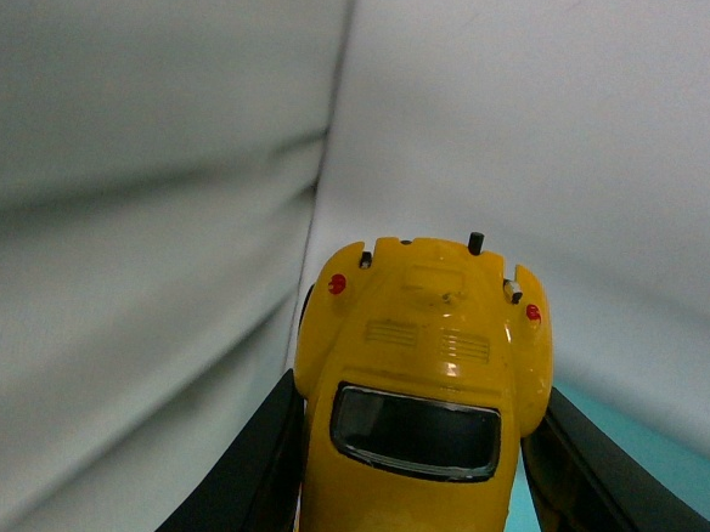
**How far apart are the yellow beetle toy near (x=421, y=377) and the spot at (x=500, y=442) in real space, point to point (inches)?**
0.6 in.

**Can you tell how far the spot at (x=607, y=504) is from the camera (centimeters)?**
6.5 cm.

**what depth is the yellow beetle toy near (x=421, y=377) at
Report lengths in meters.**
0.070 m.

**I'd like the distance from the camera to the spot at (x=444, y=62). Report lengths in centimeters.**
26.9 cm.

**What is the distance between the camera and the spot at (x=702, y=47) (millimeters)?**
217 mm.

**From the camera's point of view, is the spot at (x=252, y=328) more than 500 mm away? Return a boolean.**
False

